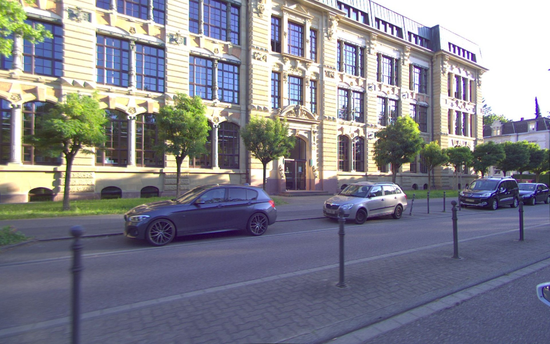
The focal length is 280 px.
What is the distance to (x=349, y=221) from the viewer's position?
34.1 feet

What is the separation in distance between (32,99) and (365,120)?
26972 mm

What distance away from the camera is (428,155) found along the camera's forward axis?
25548 mm

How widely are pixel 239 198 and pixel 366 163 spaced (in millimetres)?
23862

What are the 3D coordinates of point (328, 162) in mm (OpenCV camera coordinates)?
(4834, -1035, 26215)

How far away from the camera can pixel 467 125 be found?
128ft

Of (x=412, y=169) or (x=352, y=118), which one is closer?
(x=352, y=118)

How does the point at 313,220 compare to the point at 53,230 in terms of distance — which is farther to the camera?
the point at 313,220

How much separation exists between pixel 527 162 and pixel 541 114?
4545 centimetres

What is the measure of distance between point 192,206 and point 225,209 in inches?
35.8

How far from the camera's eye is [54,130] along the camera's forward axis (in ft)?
36.0

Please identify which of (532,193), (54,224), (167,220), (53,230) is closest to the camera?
(167,220)

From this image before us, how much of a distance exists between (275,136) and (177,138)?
16.9ft

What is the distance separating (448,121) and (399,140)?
66.5 feet

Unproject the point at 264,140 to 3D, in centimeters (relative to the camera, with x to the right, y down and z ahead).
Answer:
(-69, -183, 1596)

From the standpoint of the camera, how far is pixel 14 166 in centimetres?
1523

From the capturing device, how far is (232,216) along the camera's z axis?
26.1 ft

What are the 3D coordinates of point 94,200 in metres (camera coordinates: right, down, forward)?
(-9.24, 1.28, 14.31)

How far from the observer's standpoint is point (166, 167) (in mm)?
19143

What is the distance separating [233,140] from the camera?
26632 millimetres

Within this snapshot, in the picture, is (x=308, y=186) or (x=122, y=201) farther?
(x=308, y=186)

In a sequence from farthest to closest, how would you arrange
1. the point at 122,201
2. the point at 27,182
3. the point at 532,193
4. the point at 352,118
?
the point at 352,118, the point at 532,193, the point at 27,182, the point at 122,201

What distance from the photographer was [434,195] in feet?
75.3
